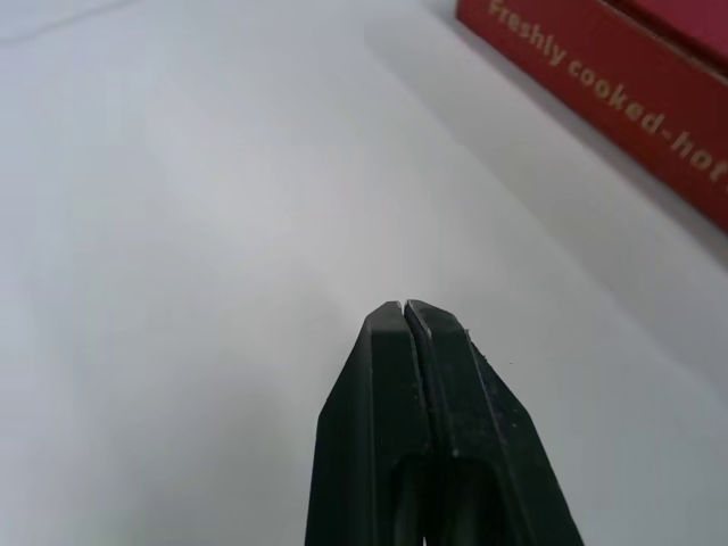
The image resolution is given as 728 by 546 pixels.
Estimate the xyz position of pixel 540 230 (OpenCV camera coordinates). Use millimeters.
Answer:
(66, -16, 167)

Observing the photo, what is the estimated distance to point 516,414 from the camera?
6.3cm

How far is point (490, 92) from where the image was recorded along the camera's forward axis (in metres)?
0.196

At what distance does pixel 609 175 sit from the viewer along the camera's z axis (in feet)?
0.599

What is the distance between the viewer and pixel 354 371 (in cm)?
7.1

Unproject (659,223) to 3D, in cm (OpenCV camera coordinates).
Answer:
(11.2, -1.9, 16.9)

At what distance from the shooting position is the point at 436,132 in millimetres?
184

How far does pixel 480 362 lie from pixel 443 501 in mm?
21

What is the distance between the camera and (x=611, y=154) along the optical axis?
0.187 m

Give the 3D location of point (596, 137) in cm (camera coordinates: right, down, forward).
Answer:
(9.9, -5.8, 19.0)

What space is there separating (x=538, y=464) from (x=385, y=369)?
0.024m

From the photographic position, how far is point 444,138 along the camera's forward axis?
0.599ft

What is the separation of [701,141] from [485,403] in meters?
0.157

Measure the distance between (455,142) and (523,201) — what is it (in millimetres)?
37

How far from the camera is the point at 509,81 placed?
199 millimetres

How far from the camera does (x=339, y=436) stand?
0.062 metres
